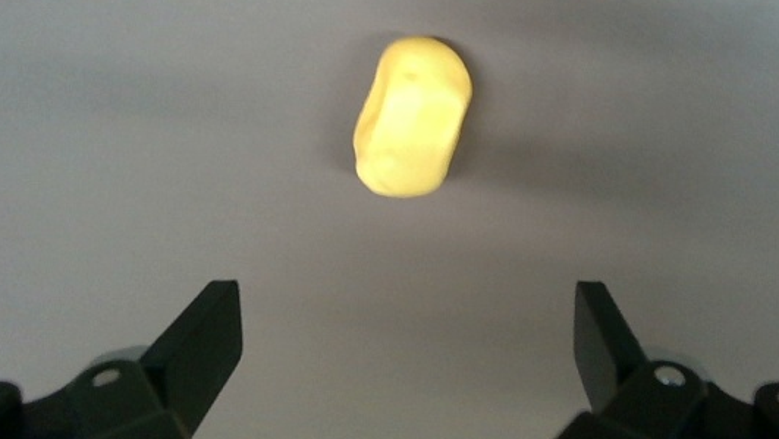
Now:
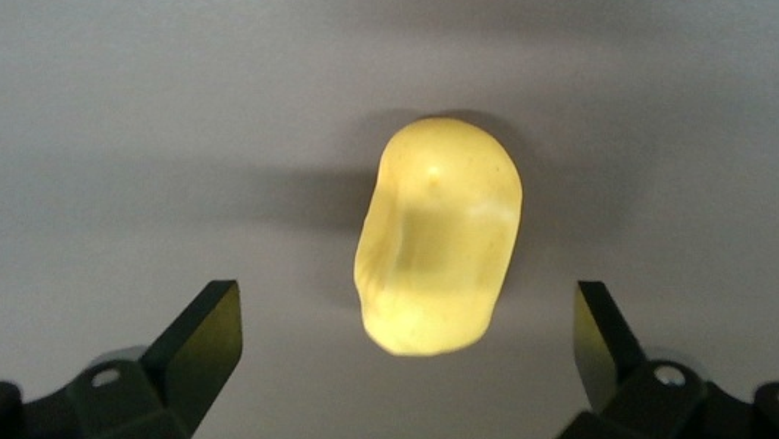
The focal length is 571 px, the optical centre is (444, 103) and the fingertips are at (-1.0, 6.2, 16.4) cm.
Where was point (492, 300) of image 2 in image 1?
[445, 156]
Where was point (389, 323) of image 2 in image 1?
[373, 166]
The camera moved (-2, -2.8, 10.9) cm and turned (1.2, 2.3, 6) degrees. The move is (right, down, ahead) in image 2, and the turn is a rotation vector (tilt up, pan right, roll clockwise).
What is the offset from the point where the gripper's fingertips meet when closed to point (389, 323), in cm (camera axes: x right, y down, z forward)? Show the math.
Same point in image 1: (373, 166)
Lens distortion: small
Without the rotation = (373, 166) rotated by (-1.2, -2.3, -6) degrees = (357, 187)
Shift in y = 187 - 323 = -136 px
Pixels from centre = 187 - 103 = 84 px
Depth = (focal length * move down - pixels from centre * move ahead) / shift = (571 * (-2.8) - 84 * 10.9) / (-136) = (-1598.8 - 915.6) / (-136) = -2514.4 / (-136) = 18.5 cm
Right of the camera = (x - centre x) * depth / focal length = (389 - 444) * 18.5 / 571 = -1.8 cm
Down from the camera = (y - centre y) * depth / focal length = (323 - 103) * 18.5 / 571 = 7.1 cm
Offset = (right, down, depth) - fingertips = (-1.8, 7.1, 18.5) - (-1.0, 6.2, 16.4) = (-0.8, 0.9, 2.1) cm
Between the fingers? no
